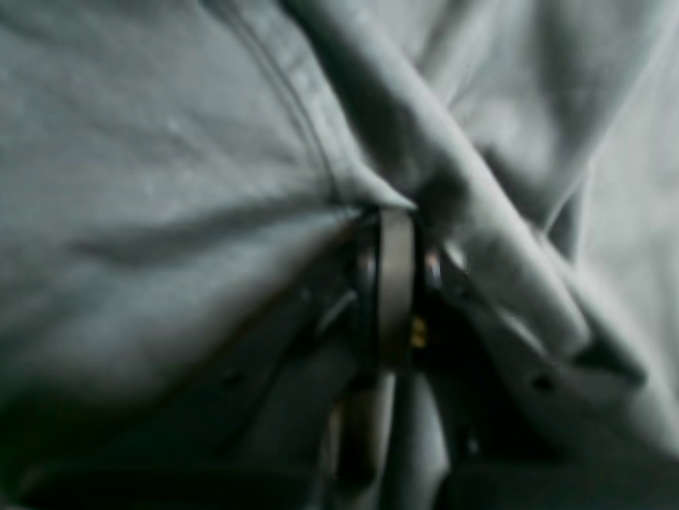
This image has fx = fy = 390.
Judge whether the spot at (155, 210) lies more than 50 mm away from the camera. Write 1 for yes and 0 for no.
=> 1
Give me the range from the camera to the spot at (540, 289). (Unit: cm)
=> 12.1 cm
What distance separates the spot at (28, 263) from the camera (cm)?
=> 10.1 cm
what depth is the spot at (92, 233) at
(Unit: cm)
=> 10.2 cm
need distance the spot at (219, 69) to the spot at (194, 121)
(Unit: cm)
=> 1.5 cm
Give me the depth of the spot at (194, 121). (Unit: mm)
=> 105 mm
